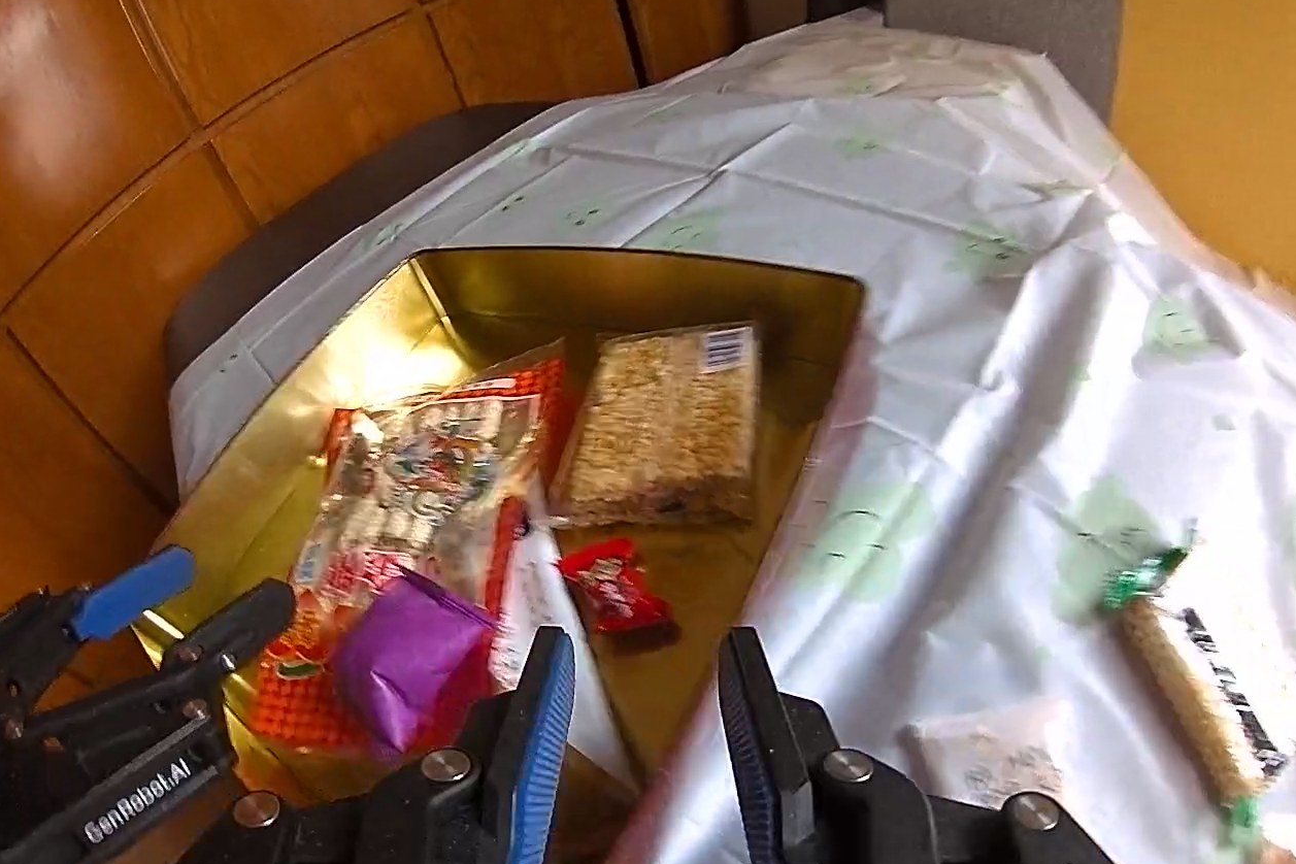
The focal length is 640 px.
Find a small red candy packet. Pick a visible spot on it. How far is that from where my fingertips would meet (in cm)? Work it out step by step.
Where the fingertips would meet: pixel (648, 650), depth ≈ 12.9 cm
Small red candy packet: pixel (612, 586), depth ≈ 21.4 cm
Forward = object depth - fingertip depth = 21.4 - 12.9 = 8.5 cm
Right of the fingertips ≈ -1.2 cm
Down from the fingertips ≈ 0.1 cm
Straight-line distance = sqrt(forward^2 + right^2 + down^2) = sqrt(8.5^2 + (-1.2)^2 + 0.1^2) = 8.6 cm
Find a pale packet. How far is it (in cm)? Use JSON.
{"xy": [989, 751], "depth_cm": 15.5}
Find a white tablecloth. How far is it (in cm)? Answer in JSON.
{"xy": [865, 189], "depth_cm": 37.6}
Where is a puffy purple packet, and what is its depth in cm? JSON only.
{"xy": [411, 668], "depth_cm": 19.6}
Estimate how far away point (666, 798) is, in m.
0.14
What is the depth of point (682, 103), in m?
0.56
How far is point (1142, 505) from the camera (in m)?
0.20
